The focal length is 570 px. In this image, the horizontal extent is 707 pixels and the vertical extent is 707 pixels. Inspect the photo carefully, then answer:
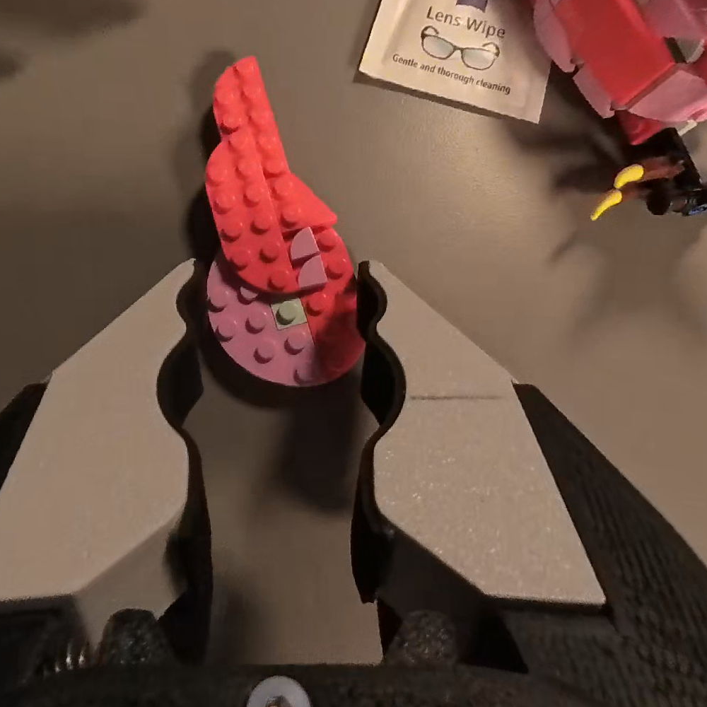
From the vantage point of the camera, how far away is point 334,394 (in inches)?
5.97

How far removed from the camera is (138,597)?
0.067 metres

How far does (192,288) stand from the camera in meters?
0.119

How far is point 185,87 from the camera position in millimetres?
161

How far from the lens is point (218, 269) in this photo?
145 mm

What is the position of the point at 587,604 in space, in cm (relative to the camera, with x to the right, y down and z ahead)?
(2.5, 2.7, 6.8)

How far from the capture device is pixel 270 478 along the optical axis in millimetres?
146

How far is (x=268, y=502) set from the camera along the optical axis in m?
0.145

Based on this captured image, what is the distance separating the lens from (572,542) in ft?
0.244

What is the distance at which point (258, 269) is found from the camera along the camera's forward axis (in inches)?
5.63
